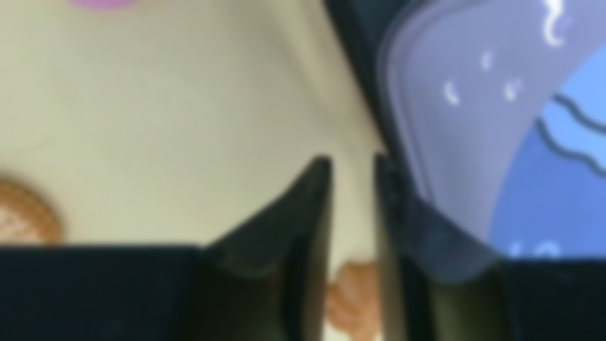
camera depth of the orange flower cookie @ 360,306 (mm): 197
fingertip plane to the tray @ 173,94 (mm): 27
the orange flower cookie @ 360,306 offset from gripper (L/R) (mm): 4 right
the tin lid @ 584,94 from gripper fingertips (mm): 82
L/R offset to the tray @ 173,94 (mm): 62 left
